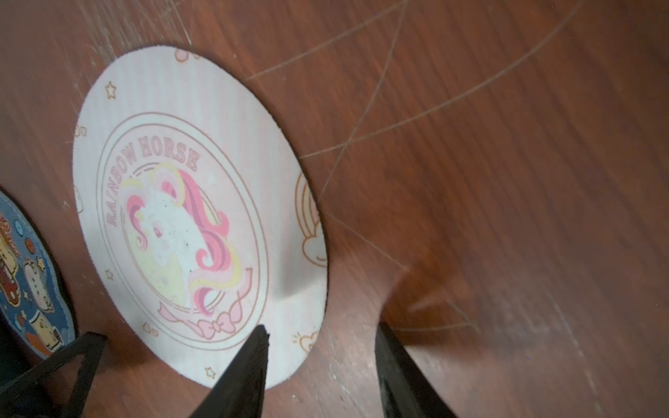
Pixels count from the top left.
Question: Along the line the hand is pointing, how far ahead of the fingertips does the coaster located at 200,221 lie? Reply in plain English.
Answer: The coaster located at 200,221: 39 mm.

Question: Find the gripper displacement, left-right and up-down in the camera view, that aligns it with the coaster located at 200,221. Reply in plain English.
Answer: Correction is 62 mm to the left and 29 mm up.

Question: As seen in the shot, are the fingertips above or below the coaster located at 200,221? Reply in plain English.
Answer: The fingertips appear below the coaster located at 200,221 in the shot.

